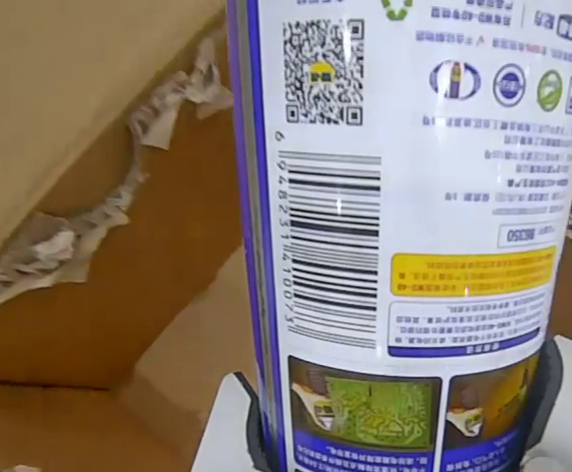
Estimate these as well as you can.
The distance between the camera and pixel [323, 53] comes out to 0.07 metres.
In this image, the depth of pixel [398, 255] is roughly 0.07 metres.
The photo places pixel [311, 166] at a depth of 0.07 metres.
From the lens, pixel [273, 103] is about 0.08 metres away.
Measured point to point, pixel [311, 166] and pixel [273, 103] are 0.01 metres apart.
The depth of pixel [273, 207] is 0.08 metres.
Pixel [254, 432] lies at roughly 0.10 metres from the camera.
